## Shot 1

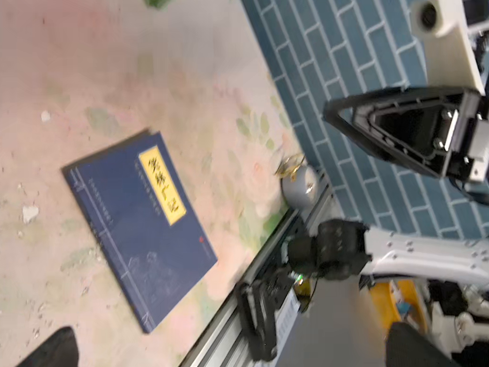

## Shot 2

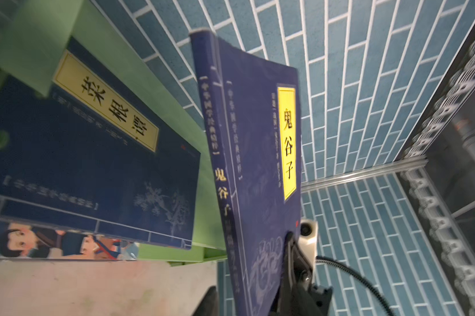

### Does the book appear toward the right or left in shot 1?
Left.

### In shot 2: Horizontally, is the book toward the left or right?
Left.

